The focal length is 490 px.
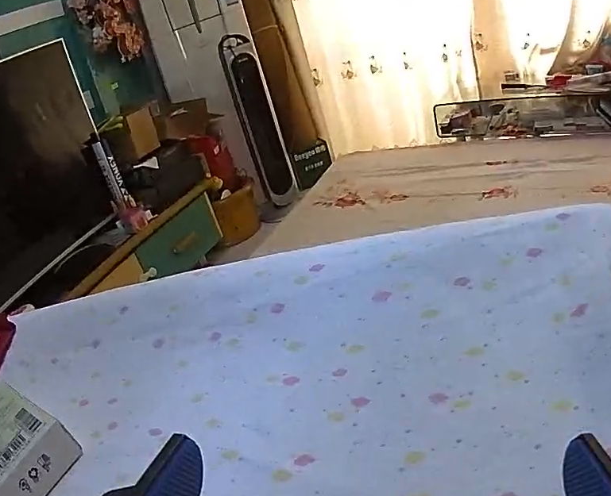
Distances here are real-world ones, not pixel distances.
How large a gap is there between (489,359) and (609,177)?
1.664 m

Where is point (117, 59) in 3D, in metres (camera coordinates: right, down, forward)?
(-1.011, -1.001, 2.310)

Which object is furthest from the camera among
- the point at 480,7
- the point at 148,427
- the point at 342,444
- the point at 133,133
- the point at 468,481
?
the point at 480,7

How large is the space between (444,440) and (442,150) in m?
2.219

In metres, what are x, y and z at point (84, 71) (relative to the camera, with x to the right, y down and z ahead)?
(-1.128, -0.906, 2.170)

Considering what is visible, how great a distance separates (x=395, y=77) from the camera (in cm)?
261.2

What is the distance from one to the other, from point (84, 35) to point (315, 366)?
2480 millimetres

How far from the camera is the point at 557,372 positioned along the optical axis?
209mm

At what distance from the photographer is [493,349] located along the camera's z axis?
238 millimetres

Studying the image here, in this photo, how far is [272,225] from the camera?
2.402 meters

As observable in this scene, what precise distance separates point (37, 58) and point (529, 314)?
7.009 ft

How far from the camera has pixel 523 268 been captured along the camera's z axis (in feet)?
0.898

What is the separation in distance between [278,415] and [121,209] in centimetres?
191.6

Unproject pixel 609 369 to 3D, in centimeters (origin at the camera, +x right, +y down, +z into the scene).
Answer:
(14.4, 5.5, 19.4)

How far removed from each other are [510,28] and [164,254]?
2.059 m

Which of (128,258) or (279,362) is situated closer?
(279,362)

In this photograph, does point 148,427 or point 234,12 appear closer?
point 148,427

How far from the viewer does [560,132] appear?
2.044 metres

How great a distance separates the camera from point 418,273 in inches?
11.96

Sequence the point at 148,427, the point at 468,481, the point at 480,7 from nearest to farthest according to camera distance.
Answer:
the point at 468,481, the point at 148,427, the point at 480,7

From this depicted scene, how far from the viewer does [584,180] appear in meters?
1.551

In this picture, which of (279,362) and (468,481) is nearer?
(468,481)

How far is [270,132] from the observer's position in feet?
8.091
